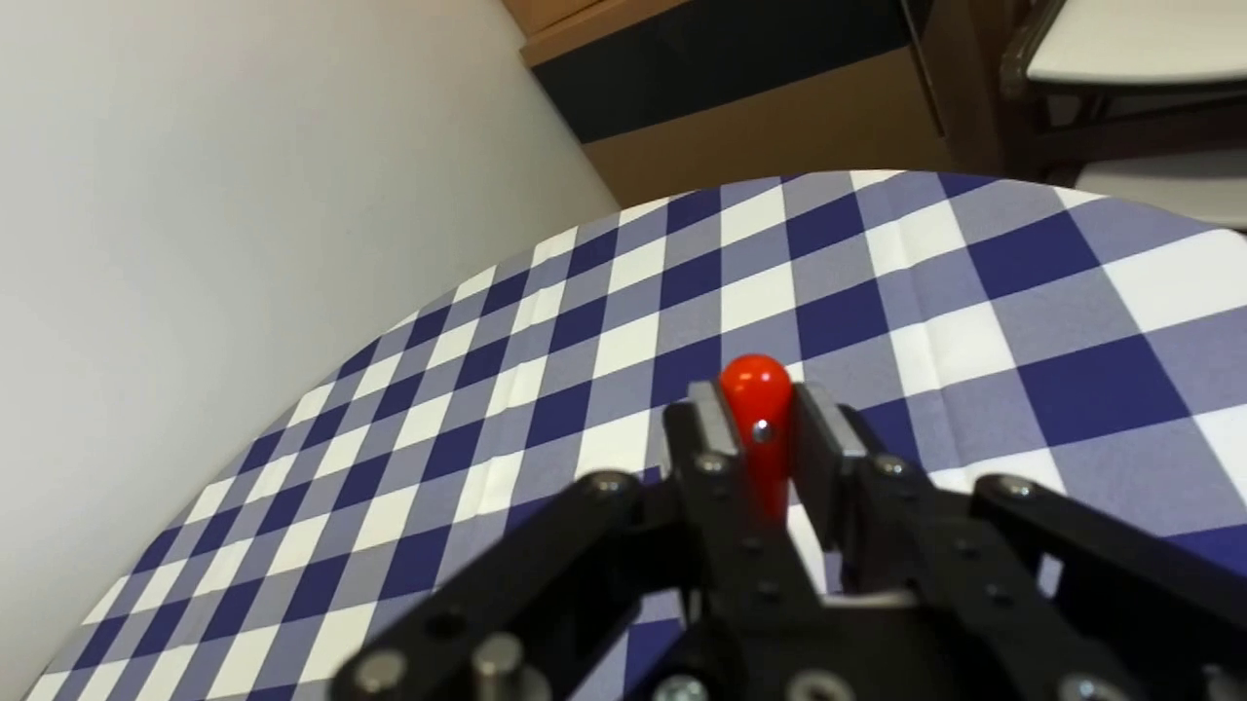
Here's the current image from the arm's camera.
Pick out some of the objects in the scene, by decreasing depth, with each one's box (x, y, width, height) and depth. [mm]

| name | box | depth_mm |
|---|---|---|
| brown wooden cabinet | [521, 0, 471, 205] | 1054 |
| white folding chair | [1000, 0, 247, 230] | 670 |
| checkered tablecloth | [29, 171, 1218, 530] | 271 |

